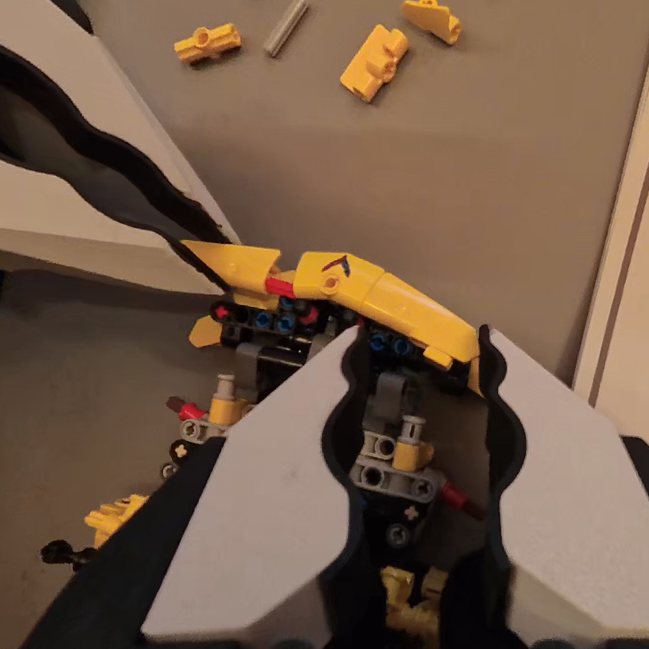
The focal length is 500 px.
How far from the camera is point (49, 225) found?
14.5 centimetres

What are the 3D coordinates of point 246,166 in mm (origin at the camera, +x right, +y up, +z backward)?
(-26, 59, -214)

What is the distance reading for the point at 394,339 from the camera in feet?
0.494

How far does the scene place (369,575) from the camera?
0.466 ft

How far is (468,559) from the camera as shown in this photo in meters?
0.153

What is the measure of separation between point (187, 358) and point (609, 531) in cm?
17.6

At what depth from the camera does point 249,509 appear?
0.080 metres

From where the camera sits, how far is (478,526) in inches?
6.14

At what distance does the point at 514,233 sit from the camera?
16.6cm

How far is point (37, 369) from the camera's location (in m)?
0.243

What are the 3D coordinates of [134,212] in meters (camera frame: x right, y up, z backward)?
(-0.074, 0.044, -0.237)

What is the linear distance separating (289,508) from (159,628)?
2.3cm

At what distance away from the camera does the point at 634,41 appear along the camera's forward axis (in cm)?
15.9

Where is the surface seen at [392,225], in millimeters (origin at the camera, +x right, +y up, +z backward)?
(27, 34, -185)

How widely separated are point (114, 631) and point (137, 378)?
164 millimetres
